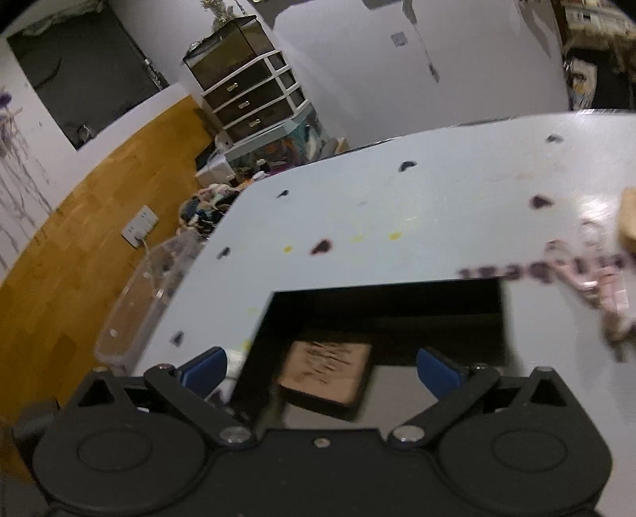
What's the depth of the surface at (104, 256) in this frame?
(1) 33 in (2) 122 in (3) 64 in (4) 17 in
1
Could you work out the distance between the surface at (238, 241) and the surface at (104, 256)?
(1) 28 in (2) 19 in (3) 14 in
1
Please determine whether the surface at (152, 187) is closer to the camera than the surface at (256, 314).
(1) No (2) Yes
1
Report the point-to-point distance between the surface at (338, 46) and the surface at (437, 120).
(1) 20 in (2) 33 in
1
Compare the depth of the surface at (376, 112) and the surface at (238, 241). Which is farther?
(1) the surface at (238, 241) (2) the surface at (376, 112)
2
Please tell me the depth of the surface at (437, 120) as seen from the camera.
(1) 76 in (2) 41 in
2
The surface at (338, 46) — depth?
(1) 20 in (2) 36 in (3) 65 in
2
